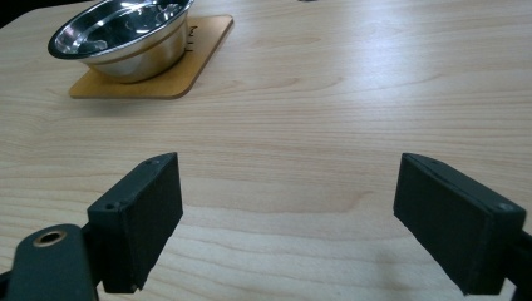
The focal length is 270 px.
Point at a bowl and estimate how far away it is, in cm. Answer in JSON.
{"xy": [121, 21], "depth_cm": 28.6}
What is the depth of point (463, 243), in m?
0.068
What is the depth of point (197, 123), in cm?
20.3
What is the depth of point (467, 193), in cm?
6.7
